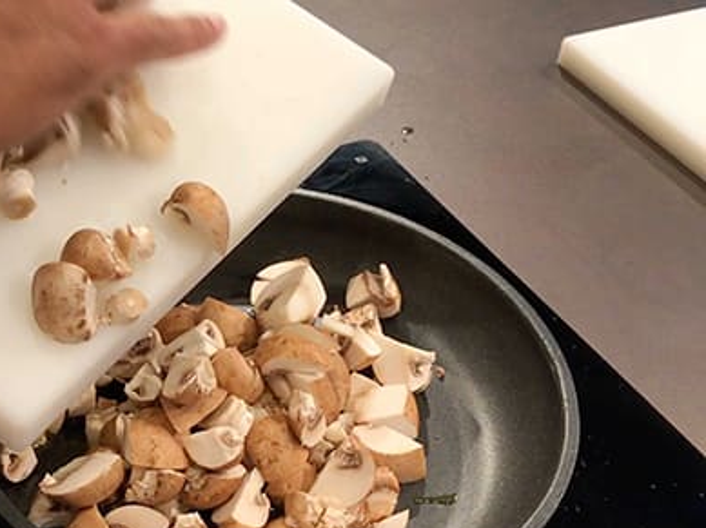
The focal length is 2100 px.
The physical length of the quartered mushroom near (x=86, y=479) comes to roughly 0.038 m.
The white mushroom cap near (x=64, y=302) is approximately 0.035 m in width.
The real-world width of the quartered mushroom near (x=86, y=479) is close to 0.023 m.
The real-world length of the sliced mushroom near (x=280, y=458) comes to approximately 0.037 m.
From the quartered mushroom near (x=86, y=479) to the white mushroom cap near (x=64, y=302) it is 0.096 m.
